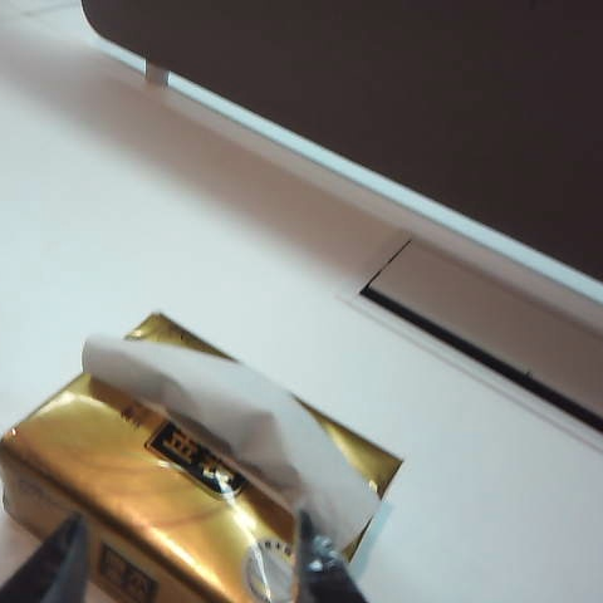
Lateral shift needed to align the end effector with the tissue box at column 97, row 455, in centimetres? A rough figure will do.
left by 5 centimetres
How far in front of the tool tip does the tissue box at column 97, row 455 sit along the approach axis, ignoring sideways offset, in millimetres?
~91 millimetres
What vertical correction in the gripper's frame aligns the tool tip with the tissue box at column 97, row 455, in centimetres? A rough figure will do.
down by 8 centimetres
